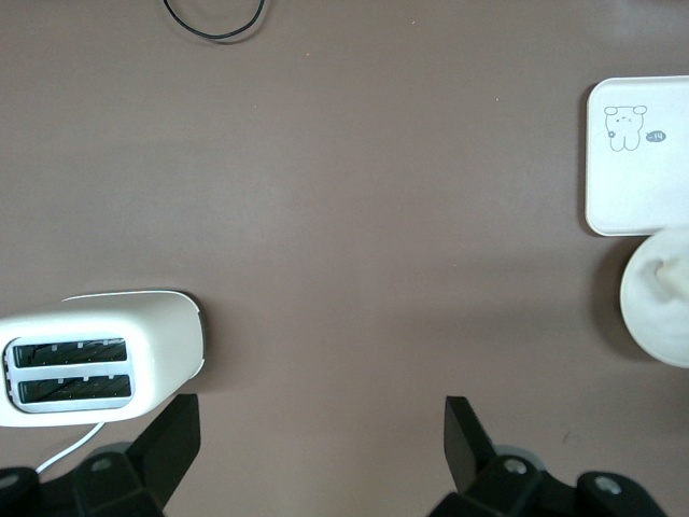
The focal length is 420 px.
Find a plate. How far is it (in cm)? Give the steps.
Location: (657, 303)
Edges: (654, 235), (654, 357)
Size in the image = 357 - 235 = 122 px
Physical size ≈ 17.9 cm
Depth = focal length · physical size / size in the image = 420 · 17.9 / 122 = 61.6 cm
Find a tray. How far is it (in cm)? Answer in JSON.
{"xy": [641, 173], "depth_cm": 59.2}
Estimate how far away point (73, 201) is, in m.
0.60
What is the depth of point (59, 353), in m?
0.50
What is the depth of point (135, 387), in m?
0.47
